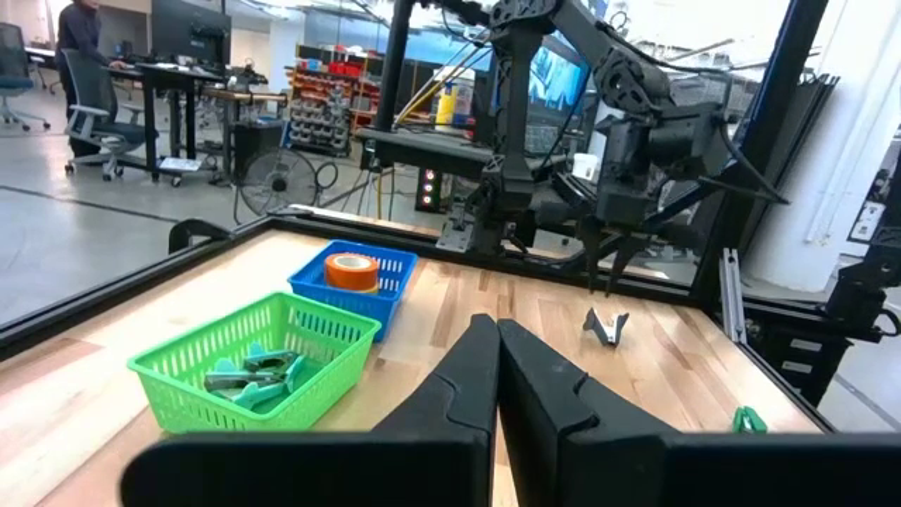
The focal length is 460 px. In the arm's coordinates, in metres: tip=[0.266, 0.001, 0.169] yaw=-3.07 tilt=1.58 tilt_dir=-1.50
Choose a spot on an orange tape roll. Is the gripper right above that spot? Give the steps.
Orange tape roll: pixel (352, 269)
Where the gripper would land: below the picture
Gap right in the picture: about -0.106 m
Gap up in the picture: about 0.388 m
Picture right, in the arm's axes = (cos(yaw), sin(yaw)) = (cos(-3.07), sin(-3.07)) = (-0.997, -0.072)
Picture up, in the arm's axes = (-sin(yaw), cos(yaw)) = (0.072, -0.997)
Move = gap right * picture right + gap up * picture up = -0.106 * (-0.997, -0.072) + 0.388 * (0.072, -0.997) = (0.134, -0.379) m
New position = tip + move = (0.266, 0.001) + (0.134, -0.379) = (0.400, -0.378) m
Length of the move = sqrt(0.134^2 + (-0.379)^2) = 0.402 m
Lined up (within 0.02 m)? 0.402 >= 0.02, so no
